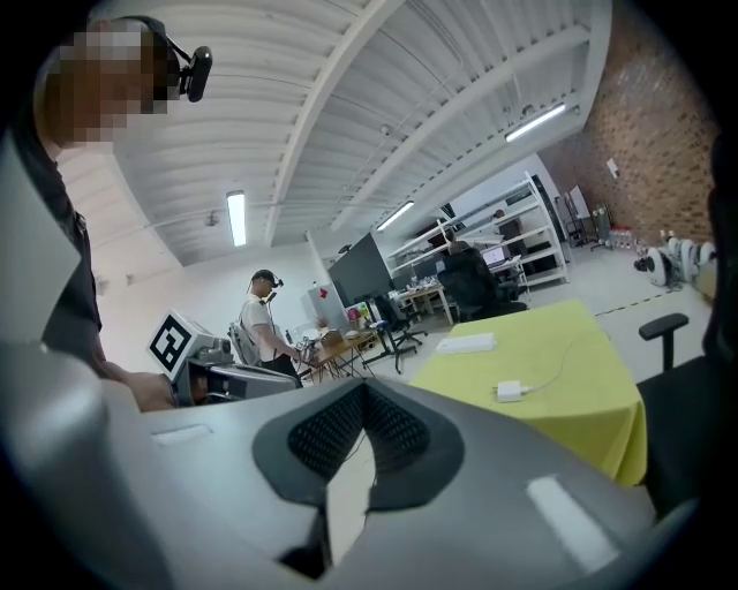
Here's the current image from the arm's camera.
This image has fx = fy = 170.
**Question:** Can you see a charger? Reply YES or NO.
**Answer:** YES

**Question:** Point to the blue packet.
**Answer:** This image doesn't seem to have a blue packet in it.

